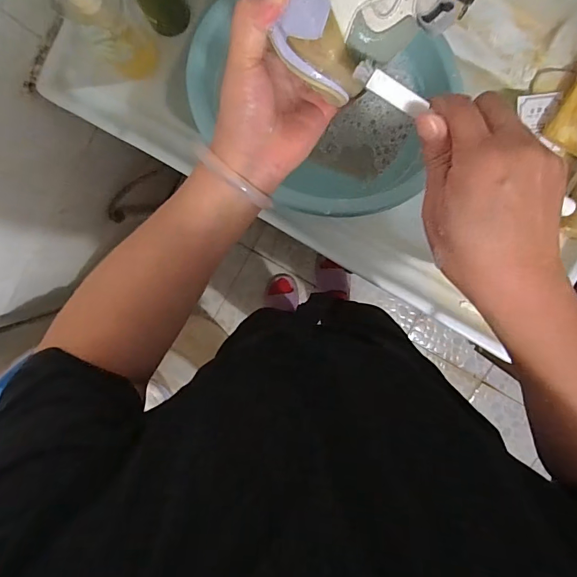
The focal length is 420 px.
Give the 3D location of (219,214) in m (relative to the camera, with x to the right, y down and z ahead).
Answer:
(-0.051, -0.055, 0.304)

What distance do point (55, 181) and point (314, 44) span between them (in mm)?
689

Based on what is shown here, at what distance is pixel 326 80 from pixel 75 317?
9.90 inches

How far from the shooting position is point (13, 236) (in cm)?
76.2

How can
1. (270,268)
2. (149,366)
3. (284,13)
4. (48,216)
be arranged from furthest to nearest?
1. (270,268)
2. (48,216)
3. (149,366)
4. (284,13)

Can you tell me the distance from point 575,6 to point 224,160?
56.6 cm

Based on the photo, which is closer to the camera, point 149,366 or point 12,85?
point 149,366

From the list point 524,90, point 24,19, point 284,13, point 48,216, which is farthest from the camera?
point 48,216

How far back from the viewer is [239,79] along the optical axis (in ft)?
0.859

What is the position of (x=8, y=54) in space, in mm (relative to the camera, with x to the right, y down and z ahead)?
(-366, -306, 533)

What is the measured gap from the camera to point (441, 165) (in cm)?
23.8

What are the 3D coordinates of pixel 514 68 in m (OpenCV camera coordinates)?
(0.321, -0.315, 0.588)

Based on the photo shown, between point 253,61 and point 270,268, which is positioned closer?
point 253,61

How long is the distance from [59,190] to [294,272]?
2.543 ft

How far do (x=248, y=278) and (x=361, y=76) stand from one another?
46.65 inches

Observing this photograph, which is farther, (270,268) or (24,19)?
(270,268)

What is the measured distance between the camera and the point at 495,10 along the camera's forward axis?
1.863 feet

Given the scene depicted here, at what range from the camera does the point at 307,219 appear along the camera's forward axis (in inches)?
24.96

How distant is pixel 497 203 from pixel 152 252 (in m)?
0.229

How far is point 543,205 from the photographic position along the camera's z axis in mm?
230

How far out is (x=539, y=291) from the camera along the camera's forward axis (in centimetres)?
24.6

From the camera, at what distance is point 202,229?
305 mm

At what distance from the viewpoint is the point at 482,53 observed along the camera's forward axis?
1.951 feet
